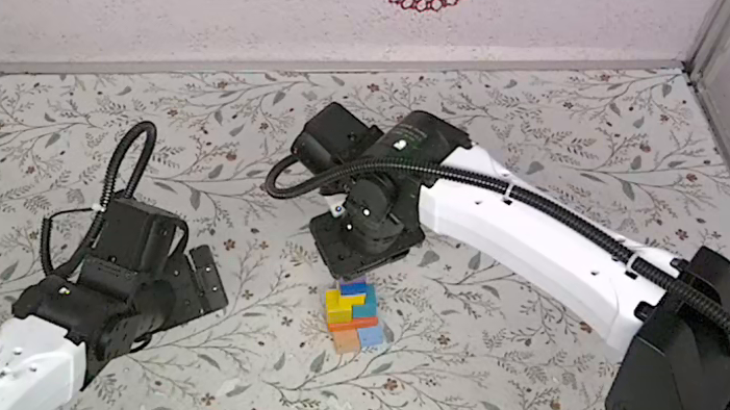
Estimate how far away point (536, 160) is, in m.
1.13
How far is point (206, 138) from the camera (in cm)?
115.4
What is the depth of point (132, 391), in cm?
90.5
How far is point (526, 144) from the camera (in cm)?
115.2
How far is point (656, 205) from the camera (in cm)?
107.3
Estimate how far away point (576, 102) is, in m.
1.20
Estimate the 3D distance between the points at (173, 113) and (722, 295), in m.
0.84
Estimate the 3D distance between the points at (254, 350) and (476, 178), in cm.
46.3
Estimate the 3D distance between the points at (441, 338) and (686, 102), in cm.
58.2
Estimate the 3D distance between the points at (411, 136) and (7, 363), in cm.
33.9
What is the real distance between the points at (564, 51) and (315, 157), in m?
0.74
